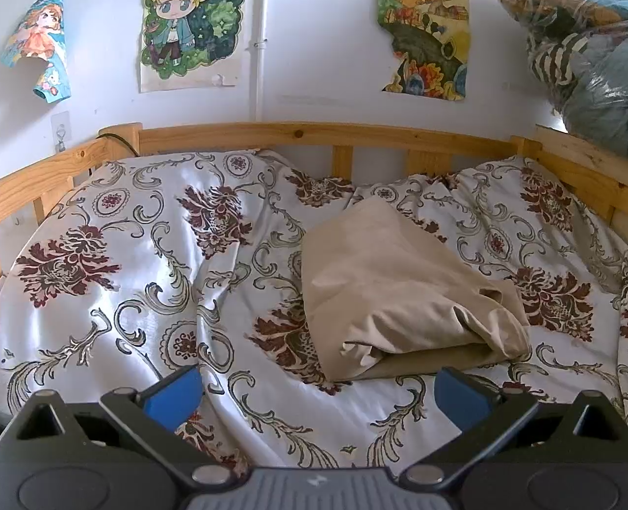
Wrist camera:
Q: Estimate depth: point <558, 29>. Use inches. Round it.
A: Roughly 22 in from the viewpoint.
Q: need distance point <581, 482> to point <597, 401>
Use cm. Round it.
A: I get 4 cm.
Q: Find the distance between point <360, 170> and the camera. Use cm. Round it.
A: It's roughly 88 cm from the lens.
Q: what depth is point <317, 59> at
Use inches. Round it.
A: It's 32 in away.
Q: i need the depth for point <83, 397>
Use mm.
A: It's about 265 mm away.
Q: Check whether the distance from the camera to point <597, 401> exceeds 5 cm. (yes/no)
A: Yes
